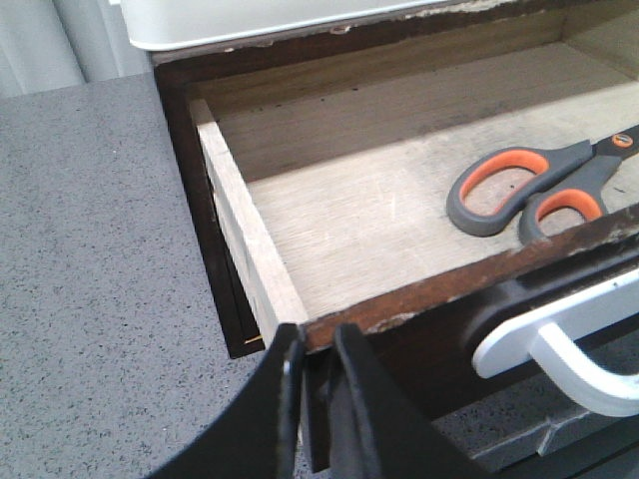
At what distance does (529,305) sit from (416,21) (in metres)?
0.147

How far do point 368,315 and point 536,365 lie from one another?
0.312 ft

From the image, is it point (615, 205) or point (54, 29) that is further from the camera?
point (54, 29)

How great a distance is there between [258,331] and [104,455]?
0.370 feet

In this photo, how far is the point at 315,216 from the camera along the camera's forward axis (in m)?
0.252

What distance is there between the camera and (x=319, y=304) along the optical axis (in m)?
0.213

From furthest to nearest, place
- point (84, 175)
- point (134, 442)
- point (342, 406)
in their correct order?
point (84, 175) → point (134, 442) → point (342, 406)

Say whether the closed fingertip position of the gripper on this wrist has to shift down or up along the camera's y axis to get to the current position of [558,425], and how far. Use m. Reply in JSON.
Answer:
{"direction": "down", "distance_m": 0.087}

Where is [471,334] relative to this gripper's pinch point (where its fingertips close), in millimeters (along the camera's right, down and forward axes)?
(45, 1, 28)

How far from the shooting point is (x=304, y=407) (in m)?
0.078

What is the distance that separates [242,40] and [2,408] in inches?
11.03

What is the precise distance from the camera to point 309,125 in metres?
0.303

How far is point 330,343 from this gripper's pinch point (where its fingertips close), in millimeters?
19

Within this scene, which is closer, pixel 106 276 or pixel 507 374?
pixel 507 374

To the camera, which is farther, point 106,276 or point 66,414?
point 106,276

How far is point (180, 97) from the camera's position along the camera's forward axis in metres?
0.212

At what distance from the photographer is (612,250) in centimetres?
14.5

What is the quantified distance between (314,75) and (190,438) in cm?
23.8

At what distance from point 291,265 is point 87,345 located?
0.676 ft

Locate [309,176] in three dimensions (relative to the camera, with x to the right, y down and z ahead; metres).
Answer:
(-0.006, -0.024, 0.273)

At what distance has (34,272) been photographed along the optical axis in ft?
1.335

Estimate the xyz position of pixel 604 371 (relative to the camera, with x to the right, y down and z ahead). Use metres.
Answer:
(0.084, 0.045, 0.146)

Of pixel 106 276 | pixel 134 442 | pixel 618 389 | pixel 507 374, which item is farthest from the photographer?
pixel 106 276

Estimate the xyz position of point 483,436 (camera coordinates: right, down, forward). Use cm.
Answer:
(9.5, 12.6, 28.8)

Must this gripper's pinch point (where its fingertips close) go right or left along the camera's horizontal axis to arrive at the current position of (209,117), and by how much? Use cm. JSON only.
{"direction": "left", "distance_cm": 5.1}

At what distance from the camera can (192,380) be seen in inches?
12.87

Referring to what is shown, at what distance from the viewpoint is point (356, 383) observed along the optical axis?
0.085 m
